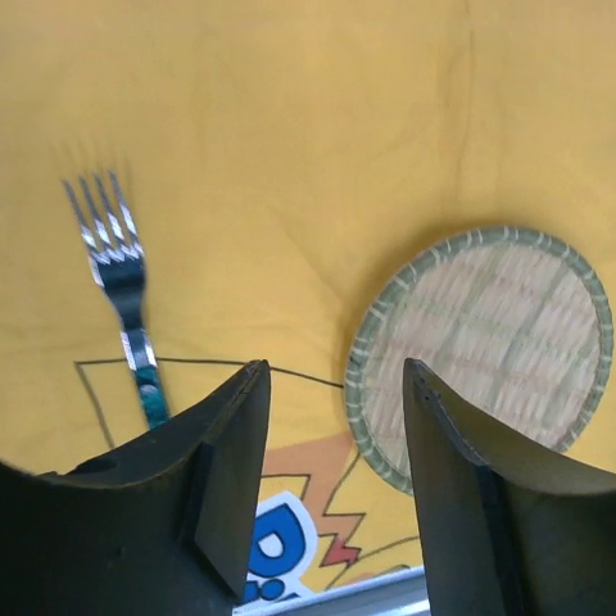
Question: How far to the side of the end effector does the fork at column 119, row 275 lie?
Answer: left by 108 millimeters

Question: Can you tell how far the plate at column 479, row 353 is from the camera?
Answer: about 314 millimeters

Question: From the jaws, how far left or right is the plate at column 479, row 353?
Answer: right by 91 millimeters

